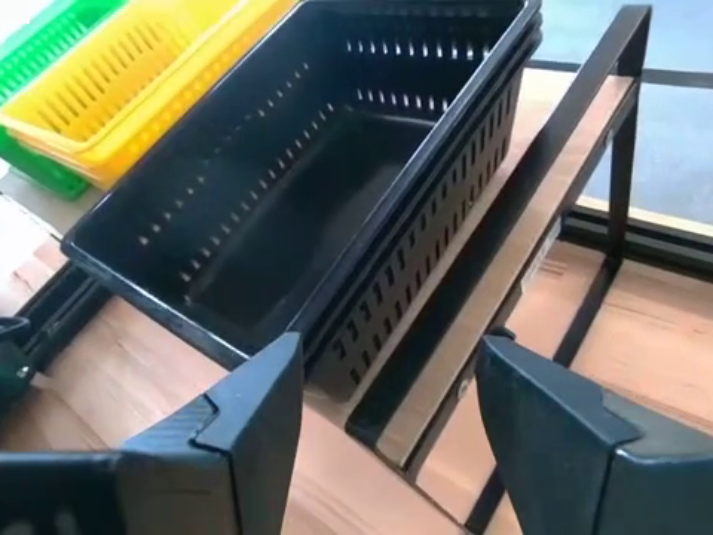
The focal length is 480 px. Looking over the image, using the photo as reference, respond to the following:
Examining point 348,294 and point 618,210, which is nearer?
point 348,294

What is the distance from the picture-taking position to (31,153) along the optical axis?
0.286m

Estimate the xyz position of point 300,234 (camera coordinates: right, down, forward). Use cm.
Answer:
(-2.5, -1.5, 21.5)

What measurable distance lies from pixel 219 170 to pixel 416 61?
9.9 centimetres

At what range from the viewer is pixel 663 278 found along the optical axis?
31.3 centimetres

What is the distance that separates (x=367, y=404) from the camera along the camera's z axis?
13.4 centimetres

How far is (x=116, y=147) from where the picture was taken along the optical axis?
0.210 m

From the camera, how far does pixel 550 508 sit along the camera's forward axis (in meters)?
0.074

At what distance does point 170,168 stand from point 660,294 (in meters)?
0.298

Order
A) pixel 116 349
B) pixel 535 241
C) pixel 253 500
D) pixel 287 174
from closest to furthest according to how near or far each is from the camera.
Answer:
pixel 253 500, pixel 535 241, pixel 287 174, pixel 116 349

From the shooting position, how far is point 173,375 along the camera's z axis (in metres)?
0.405

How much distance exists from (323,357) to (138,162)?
114 millimetres

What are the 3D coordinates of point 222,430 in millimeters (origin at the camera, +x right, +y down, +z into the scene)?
(-17, 21, 62)

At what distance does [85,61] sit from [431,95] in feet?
0.694

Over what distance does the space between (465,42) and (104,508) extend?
203 mm

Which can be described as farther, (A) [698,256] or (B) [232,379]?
(A) [698,256]

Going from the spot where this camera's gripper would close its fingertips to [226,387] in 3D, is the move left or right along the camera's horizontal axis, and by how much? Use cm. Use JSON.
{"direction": "left", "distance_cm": 2.9}

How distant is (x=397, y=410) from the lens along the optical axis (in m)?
0.135

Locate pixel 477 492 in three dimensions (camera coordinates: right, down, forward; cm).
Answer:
(6.9, 12.9, 27.5)

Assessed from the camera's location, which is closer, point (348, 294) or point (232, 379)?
point (232, 379)

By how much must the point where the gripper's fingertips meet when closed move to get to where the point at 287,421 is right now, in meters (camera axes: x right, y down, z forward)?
(-0.021, 0.009, -0.023)

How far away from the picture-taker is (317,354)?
11.9cm

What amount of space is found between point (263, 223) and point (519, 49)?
12.7 cm

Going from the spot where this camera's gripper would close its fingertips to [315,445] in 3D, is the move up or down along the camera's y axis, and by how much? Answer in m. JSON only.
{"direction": "down", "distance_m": 0.102}

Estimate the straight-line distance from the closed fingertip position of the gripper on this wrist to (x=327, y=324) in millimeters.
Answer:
20

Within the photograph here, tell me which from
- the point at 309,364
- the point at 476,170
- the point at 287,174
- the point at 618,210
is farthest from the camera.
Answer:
the point at 618,210

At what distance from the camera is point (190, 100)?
22.9cm
